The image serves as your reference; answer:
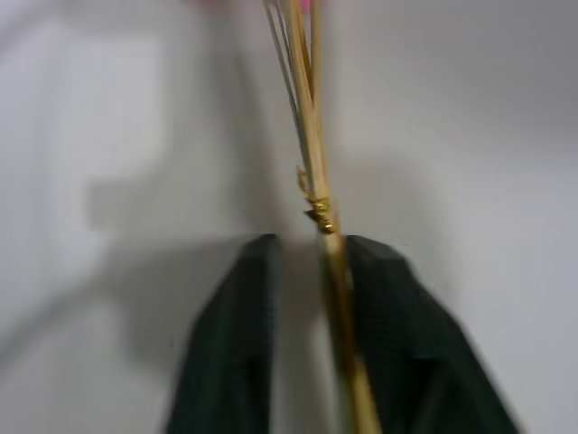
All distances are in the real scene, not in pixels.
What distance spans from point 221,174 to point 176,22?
0.168 feet

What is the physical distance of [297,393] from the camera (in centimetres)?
9.3

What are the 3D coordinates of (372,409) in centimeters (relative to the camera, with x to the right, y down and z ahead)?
(1.8, 4.1, 7.6)

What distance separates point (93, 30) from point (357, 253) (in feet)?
0.351

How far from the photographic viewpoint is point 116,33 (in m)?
0.111

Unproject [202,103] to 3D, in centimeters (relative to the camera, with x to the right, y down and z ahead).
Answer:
(-2.6, -3.5, 10.8)

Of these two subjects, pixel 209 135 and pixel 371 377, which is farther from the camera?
pixel 209 135

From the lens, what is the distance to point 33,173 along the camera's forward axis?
107mm

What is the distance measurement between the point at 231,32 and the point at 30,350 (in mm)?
112

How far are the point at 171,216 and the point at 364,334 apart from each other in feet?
0.209

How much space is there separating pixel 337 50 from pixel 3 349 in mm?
132

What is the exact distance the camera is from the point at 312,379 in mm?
94

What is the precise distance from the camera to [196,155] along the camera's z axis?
10.7 centimetres

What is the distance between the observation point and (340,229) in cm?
9.9

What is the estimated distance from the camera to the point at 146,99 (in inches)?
4.29

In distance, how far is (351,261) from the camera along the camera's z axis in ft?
0.278

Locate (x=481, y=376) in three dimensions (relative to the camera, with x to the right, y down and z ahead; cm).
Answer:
(3.3, 2.7, 6.0)

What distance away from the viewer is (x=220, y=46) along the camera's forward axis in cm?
10.9

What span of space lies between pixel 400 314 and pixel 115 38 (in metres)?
0.116
